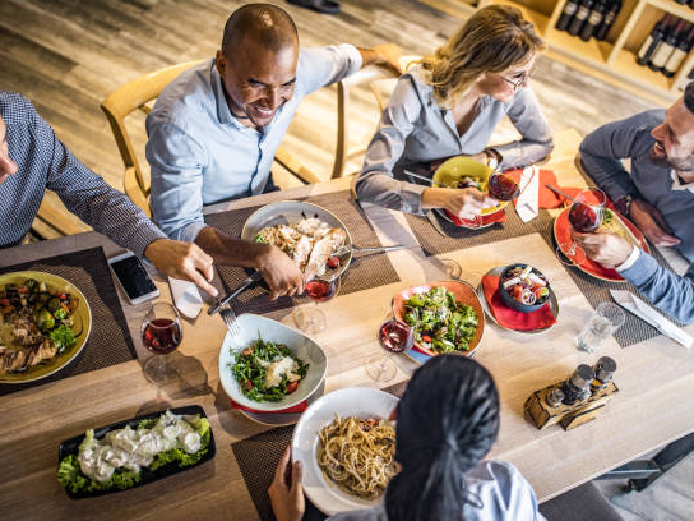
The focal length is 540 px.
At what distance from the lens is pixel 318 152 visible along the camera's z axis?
342 centimetres

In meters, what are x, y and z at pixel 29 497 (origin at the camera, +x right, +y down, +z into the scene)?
(-0.71, 0.53, 1.23)

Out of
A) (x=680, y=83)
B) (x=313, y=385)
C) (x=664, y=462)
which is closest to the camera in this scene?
(x=313, y=385)

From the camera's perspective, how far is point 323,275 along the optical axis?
5.41 feet

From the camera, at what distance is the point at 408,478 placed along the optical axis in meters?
0.88

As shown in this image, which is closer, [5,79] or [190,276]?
[190,276]

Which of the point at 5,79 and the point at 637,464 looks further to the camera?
the point at 5,79

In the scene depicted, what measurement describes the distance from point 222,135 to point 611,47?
12.1 ft

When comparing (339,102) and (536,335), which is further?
(339,102)

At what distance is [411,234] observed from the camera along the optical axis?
1.81 metres

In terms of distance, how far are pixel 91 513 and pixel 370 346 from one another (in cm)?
79

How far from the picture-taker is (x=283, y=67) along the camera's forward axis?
1556 mm

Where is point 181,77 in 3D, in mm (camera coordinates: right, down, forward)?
(-537, -596, 1766)

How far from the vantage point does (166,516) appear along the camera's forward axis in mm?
1241

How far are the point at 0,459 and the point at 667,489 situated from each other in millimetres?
2626

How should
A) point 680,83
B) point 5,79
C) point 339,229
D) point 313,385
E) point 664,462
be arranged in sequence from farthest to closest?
point 680,83, point 5,79, point 664,462, point 339,229, point 313,385

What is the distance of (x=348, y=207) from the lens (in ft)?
6.05

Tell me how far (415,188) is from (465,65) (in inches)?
19.8

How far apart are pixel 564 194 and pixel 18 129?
1.79 m

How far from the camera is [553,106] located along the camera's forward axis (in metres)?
3.97

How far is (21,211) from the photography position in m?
1.70

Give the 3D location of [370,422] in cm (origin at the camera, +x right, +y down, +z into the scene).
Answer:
(6, 41, 139)

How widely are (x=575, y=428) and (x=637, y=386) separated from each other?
0.86ft
